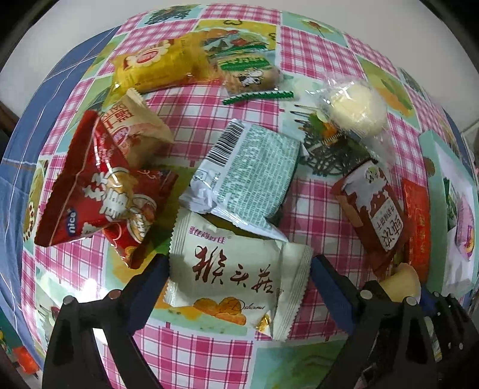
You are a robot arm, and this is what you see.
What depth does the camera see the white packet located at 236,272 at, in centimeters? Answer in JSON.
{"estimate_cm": 10.0}
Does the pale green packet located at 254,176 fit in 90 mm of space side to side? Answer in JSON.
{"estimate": true}
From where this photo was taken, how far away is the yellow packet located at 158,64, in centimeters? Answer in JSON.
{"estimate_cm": 11.2}
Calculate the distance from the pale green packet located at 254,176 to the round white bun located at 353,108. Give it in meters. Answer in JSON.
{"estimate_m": 0.101}
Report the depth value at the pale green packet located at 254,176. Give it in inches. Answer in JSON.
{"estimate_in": 4.0}
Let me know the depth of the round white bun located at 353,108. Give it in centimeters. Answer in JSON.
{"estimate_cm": 10.8}
